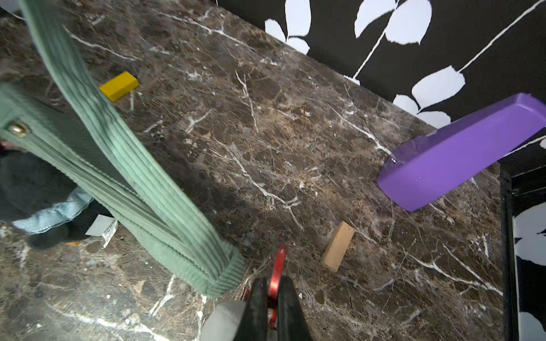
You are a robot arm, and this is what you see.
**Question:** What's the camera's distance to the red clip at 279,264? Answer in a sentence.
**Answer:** In this image, the depth of the red clip at 279,264 is roughly 3.7 in.

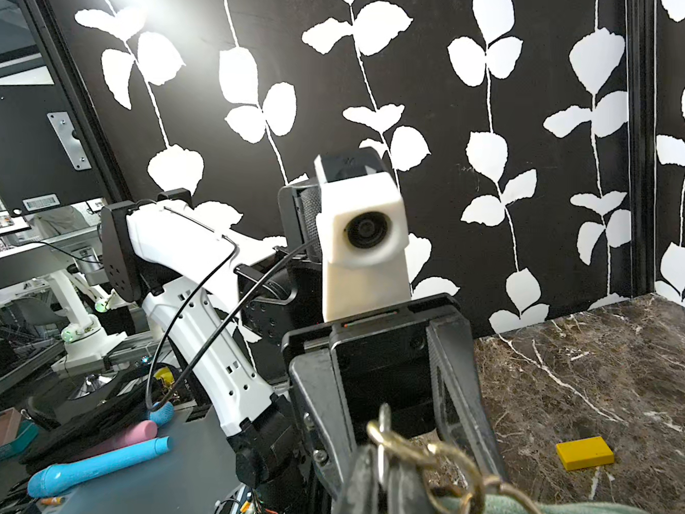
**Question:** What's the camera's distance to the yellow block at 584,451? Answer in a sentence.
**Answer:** In this image, the depth of the yellow block at 584,451 is roughly 16.0 in.

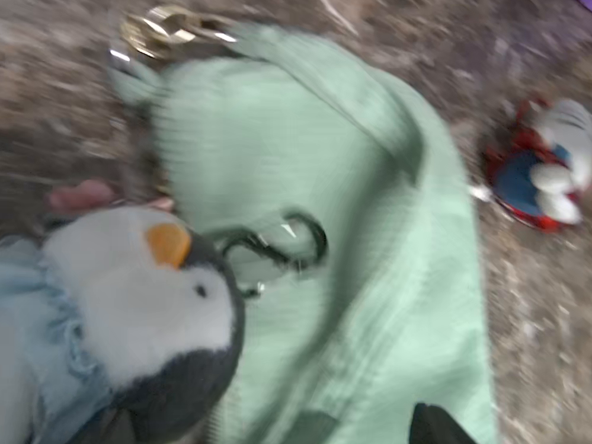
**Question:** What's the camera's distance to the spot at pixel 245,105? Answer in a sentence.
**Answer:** In this image, the depth of the spot at pixel 245,105 is roughly 6.6 in.

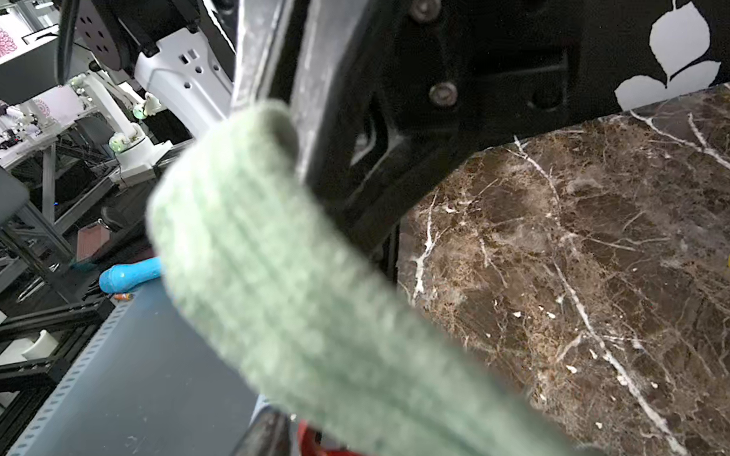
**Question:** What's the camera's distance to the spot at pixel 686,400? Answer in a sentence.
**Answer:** In this image, the depth of the spot at pixel 686,400 is roughly 12.0 in.

